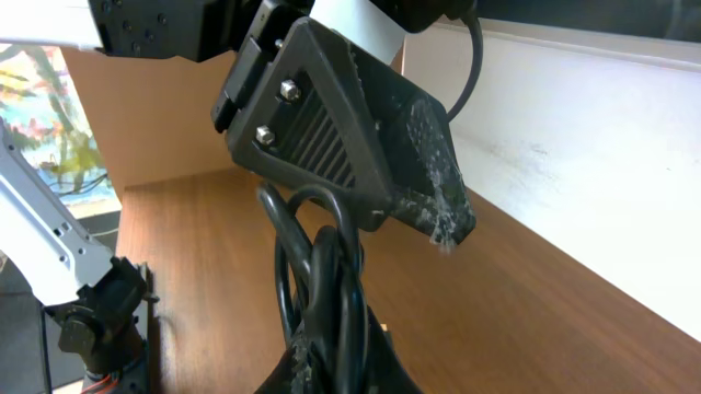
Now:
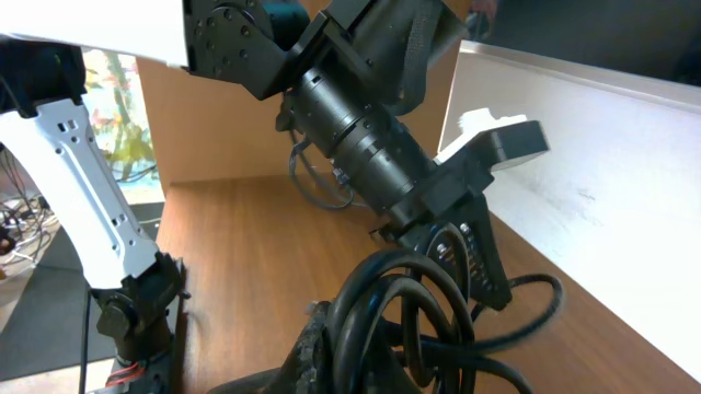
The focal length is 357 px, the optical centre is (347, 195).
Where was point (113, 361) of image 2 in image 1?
[82, 381]
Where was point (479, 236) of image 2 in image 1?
moved
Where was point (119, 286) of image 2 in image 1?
[76, 298]
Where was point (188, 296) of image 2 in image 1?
[157, 299]
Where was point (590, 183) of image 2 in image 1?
[543, 139]
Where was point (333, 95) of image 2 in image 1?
moved
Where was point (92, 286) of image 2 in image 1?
[45, 304]
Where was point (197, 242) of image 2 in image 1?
[161, 244]
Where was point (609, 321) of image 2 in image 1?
[571, 267]
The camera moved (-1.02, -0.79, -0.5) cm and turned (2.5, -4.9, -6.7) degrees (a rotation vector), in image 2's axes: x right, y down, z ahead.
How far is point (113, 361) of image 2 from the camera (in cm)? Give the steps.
In image 1: (82, 381)
Lens distortion: small
Without the rotation = (82, 381) rotated by (-2.5, 4.9, 6.7) degrees = (102, 360)
Shift in x = 102 - 113 = -11 px
Pixels from centre = 102 - 347 = -245 px
Depth = (focal length * move right - pixels from centre * move ahead) / shift = (357 * (-1.02) - (-245) * (-0.5)) / (-11) = (-364.14 - 122.5) / (-11) = -486.64 / (-11) = 44.2 cm
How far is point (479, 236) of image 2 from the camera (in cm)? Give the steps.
In image 1: it moved, so can't triangulate
Estimated depth ~ 23.4 cm
